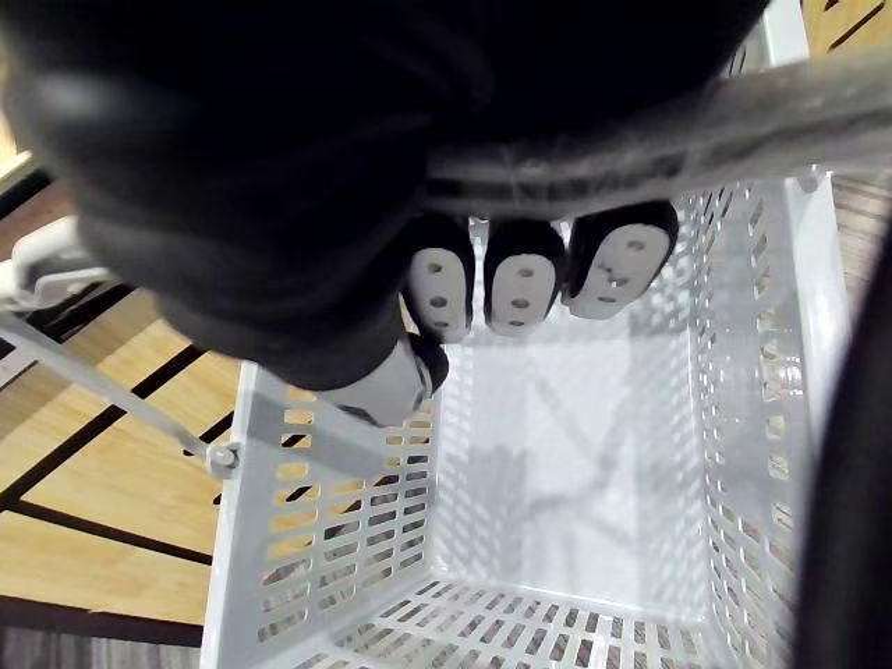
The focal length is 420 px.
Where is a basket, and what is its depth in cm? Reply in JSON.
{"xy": [590, 505], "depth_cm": 32.3}
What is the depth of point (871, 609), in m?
0.16
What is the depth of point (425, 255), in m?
0.08
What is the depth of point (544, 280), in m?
0.09
